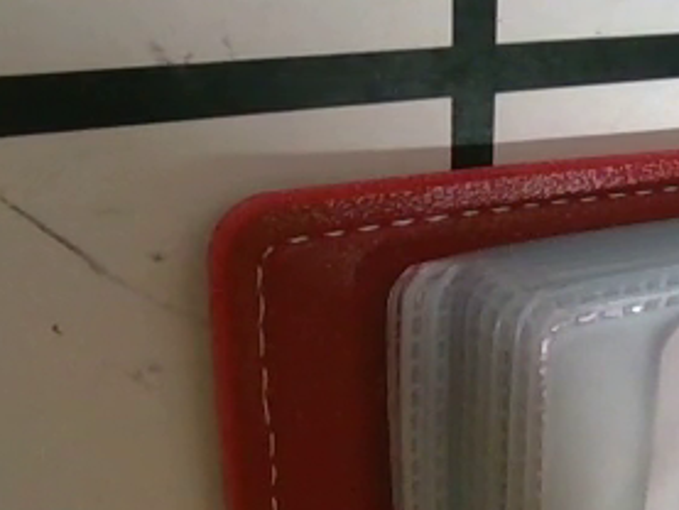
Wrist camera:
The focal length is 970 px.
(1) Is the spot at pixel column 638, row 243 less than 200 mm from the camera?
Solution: Yes
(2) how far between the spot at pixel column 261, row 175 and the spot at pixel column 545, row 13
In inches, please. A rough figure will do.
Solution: The vector from the spot at pixel column 261, row 175 to the spot at pixel column 545, row 13 has a length of 1 in.
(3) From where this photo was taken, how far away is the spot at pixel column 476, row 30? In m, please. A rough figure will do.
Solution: The camera is separated from the spot at pixel column 476, row 30 by 0.08 m.
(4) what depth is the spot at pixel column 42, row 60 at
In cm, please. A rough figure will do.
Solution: The z-distance from the camera to the spot at pixel column 42, row 60 is 7 cm.
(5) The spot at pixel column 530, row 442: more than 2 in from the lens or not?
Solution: Yes
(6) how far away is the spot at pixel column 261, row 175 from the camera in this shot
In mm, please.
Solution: The depth of the spot at pixel column 261, row 175 is 75 mm.
